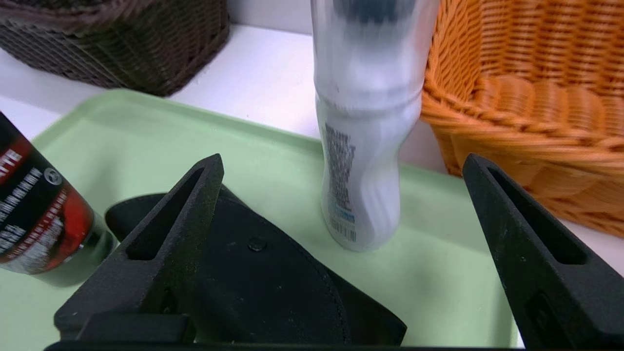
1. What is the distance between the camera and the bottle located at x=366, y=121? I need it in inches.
Approx. 4.5 in
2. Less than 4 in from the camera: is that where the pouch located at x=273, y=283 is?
No
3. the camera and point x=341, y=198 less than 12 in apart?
Yes
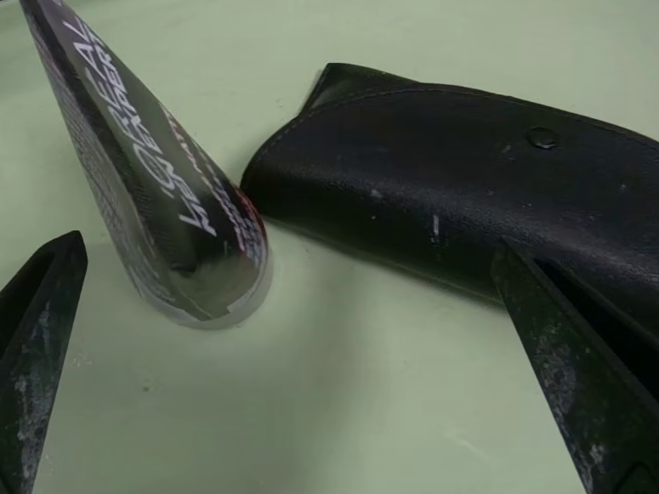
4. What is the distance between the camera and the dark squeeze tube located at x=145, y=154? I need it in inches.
Approx. 3.9 in
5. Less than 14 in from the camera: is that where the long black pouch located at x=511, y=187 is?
Yes
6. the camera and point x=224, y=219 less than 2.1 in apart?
No
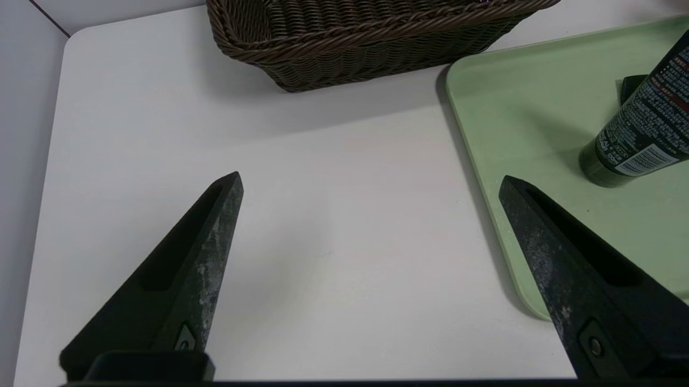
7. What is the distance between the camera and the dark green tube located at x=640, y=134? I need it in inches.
Approx. 10.1 in
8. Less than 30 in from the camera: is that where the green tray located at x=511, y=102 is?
Yes
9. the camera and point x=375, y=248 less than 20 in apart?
Yes
